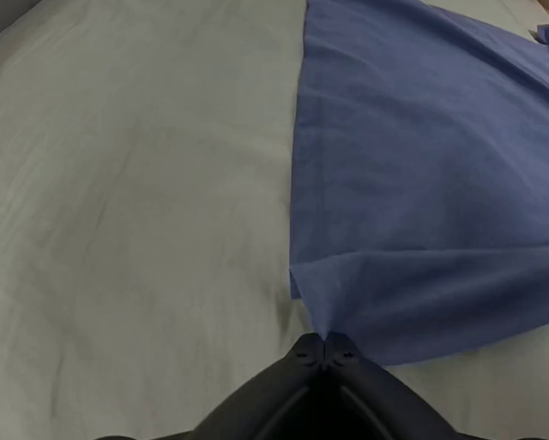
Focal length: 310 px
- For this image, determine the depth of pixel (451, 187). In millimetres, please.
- 190 millimeters.
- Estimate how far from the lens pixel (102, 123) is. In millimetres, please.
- 230 millimeters.
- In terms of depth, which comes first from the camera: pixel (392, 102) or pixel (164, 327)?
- Pixel (164, 327).
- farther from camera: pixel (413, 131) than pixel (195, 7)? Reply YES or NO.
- NO.
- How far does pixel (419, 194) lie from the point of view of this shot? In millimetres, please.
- 188 millimeters.
